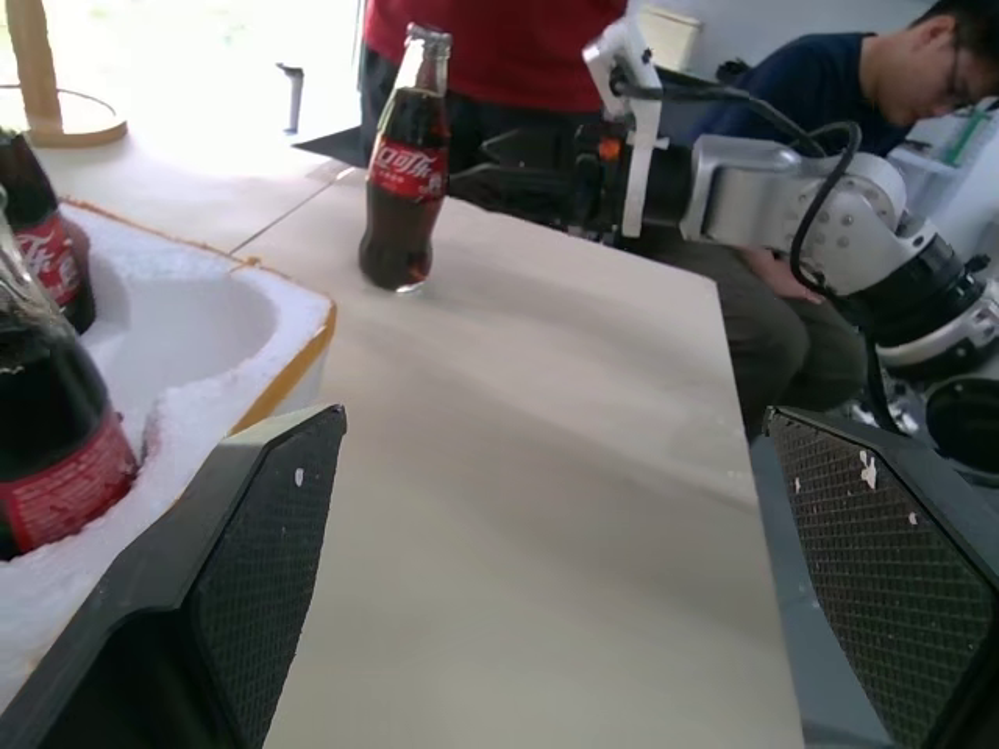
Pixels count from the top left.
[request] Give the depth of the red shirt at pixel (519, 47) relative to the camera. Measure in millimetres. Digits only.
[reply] 824
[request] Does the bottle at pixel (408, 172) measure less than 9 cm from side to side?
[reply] yes
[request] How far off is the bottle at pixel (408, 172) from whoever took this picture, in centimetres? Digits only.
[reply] 43.1
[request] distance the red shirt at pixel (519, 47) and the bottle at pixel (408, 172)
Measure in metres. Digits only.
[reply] 0.502
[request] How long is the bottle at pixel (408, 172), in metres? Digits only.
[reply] 0.180
